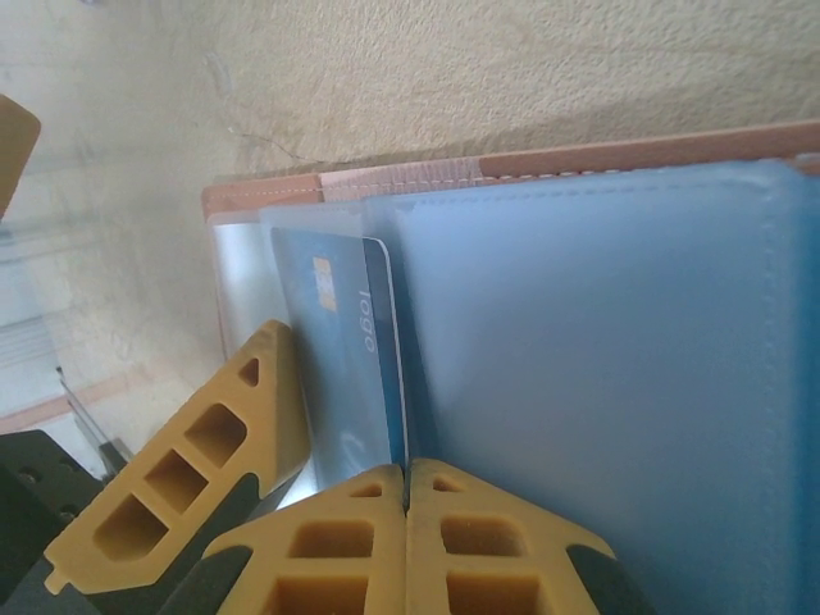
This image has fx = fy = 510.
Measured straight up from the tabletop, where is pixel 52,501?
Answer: 6.2 centimeters
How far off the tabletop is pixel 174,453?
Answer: 4.1 centimeters
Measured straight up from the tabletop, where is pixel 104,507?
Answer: 5.6 centimeters
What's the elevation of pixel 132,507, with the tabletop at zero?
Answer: 5.2 centimeters
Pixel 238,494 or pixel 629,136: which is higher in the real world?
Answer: Pixel 238,494
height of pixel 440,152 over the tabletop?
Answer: 0.0 centimeters
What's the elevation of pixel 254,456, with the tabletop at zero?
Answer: 2.9 centimeters
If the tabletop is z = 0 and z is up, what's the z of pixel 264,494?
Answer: 3.1 centimeters
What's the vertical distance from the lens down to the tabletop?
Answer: 6.4 centimeters
